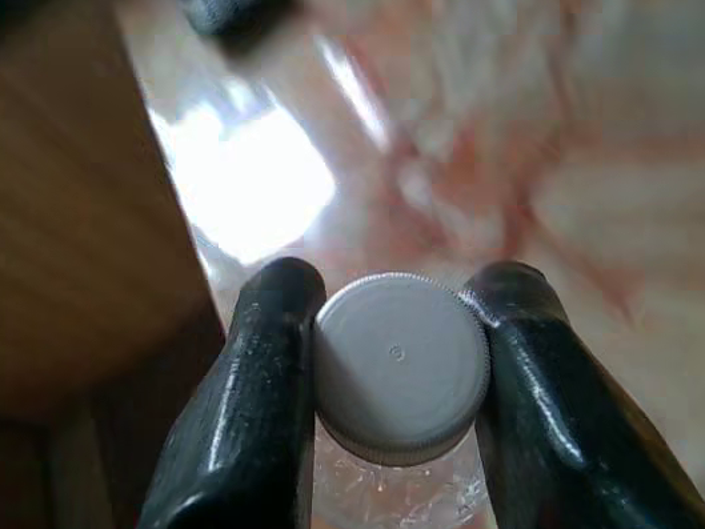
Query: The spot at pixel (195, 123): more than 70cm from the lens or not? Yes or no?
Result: No.
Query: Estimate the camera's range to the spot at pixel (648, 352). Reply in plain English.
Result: Maybe 21.6cm.
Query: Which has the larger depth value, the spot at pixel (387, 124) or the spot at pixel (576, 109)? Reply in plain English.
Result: It would be the spot at pixel (387, 124).
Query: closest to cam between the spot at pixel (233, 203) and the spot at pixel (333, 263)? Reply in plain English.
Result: The spot at pixel (333, 263), by the look of it.
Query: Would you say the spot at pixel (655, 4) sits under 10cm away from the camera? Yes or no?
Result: No.
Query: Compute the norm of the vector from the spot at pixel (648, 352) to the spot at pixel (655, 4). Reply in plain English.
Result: I get 21.8cm.
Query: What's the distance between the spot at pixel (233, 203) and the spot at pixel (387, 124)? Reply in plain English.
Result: Somewhere around 11.8cm.
